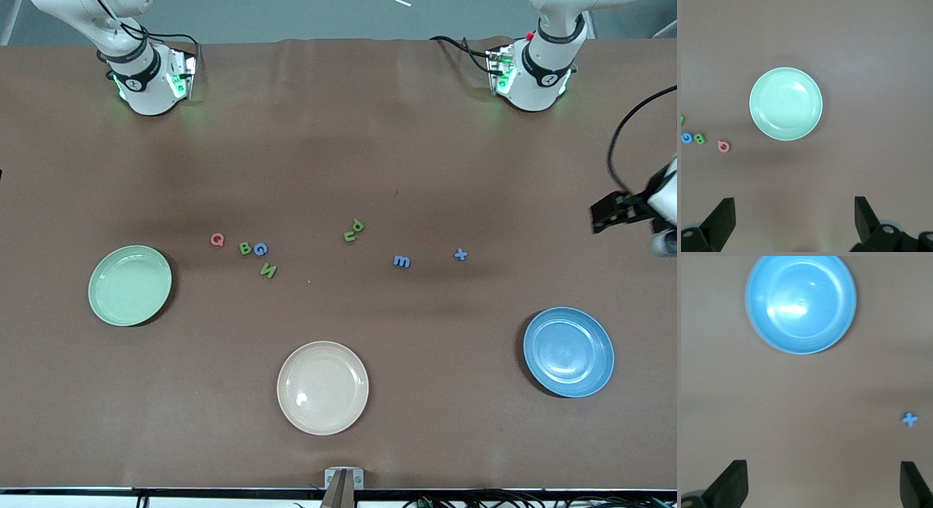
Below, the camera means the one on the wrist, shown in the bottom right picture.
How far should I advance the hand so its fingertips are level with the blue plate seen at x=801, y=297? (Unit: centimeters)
34.4
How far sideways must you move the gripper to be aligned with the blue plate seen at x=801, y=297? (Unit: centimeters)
6.4 to the left
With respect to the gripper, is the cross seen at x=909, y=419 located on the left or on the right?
right
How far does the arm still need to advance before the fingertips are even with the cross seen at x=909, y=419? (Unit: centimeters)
36.6
